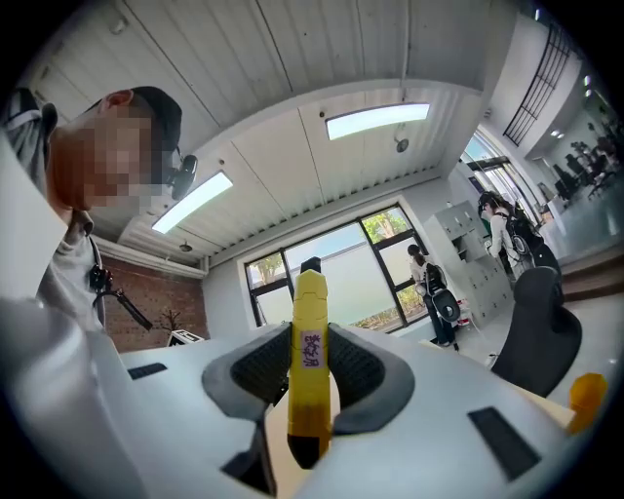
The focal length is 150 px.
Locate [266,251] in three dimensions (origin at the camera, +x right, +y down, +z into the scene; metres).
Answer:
(-0.887, -0.062, 3.083)

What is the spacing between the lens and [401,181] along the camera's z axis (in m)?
2.501

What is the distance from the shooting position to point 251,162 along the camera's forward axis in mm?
1500

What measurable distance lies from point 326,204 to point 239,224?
164.3cm

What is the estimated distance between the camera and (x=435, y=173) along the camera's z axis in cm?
237.7

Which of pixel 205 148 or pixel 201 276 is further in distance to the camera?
pixel 201 276

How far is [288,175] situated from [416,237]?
8.490 ft

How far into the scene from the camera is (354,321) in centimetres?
247.0

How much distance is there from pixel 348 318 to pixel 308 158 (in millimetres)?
2615

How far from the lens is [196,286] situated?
2.922 m

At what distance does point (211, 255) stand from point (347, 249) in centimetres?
303.8

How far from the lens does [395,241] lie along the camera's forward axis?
2631 millimetres

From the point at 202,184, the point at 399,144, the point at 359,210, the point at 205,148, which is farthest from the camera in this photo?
the point at 359,210

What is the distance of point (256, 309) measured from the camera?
2886mm

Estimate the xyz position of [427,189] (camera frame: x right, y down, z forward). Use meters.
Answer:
(2.453, -1.347, 2.419)

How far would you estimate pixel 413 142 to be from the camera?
173.6 cm

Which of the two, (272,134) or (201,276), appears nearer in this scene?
(272,134)
